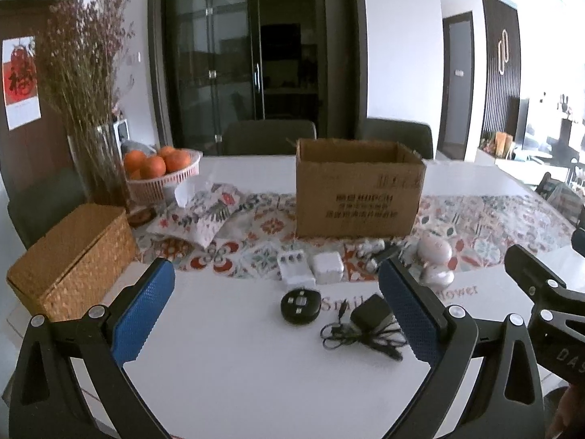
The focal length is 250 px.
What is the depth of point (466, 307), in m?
0.265
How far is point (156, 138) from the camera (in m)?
1.810
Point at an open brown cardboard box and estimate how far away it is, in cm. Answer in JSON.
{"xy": [356, 190], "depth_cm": 39.9}
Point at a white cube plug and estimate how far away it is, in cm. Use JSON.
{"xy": [326, 267], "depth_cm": 35.4}
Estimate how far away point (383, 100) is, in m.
1.499
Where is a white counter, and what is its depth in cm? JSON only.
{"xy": [239, 379], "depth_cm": 22.3}
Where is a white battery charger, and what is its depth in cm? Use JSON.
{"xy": [294, 267], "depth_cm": 38.8}
